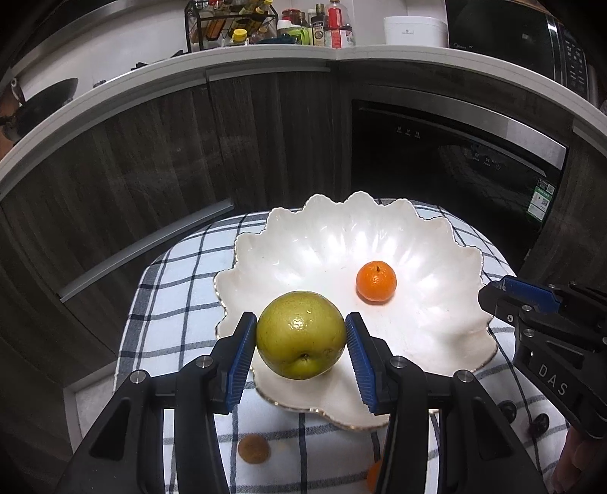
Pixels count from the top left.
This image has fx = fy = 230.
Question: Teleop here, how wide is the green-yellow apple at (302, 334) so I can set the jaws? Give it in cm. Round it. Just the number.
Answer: 5

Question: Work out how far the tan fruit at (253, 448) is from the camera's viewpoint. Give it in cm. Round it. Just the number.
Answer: 14

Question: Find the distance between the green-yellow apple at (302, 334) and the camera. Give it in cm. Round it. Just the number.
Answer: 10

